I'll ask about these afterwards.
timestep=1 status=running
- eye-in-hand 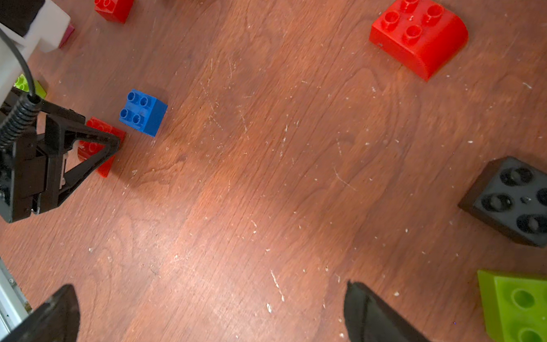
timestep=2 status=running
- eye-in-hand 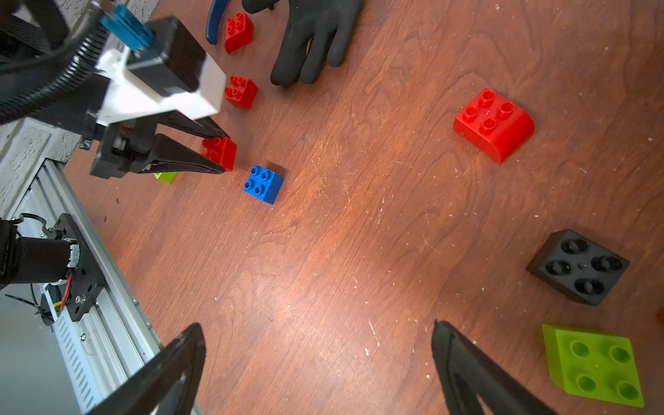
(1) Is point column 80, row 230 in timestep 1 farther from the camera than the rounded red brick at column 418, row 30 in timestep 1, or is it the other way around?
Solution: I think point column 80, row 230 in timestep 1.
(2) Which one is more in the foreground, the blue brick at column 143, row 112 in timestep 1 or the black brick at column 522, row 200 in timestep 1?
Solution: Going with the black brick.
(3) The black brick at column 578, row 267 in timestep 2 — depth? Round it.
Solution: Approximately 6 in.
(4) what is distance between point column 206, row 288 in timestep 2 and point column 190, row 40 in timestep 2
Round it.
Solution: The distance is about 9 in.
